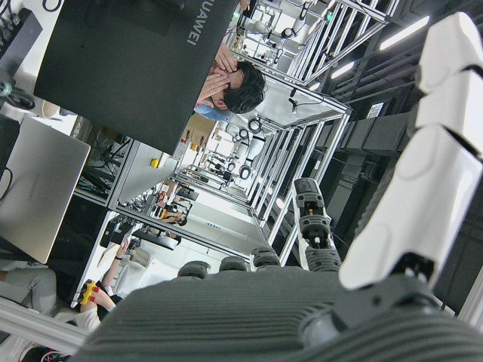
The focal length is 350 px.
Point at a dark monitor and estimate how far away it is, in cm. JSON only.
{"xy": [132, 67], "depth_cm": 68.1}
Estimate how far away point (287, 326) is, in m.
0.08
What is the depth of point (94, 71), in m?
0.69
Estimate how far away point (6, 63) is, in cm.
72.2
